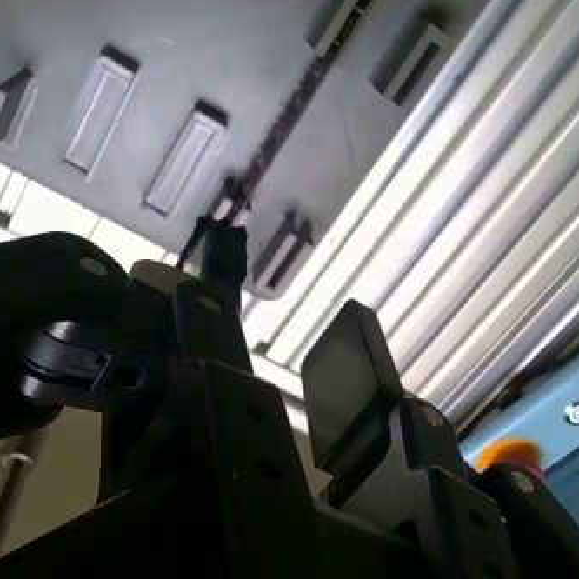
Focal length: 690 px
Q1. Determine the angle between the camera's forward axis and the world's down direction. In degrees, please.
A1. About 29 deg

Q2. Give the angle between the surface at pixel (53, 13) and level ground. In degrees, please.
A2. About 2 deg

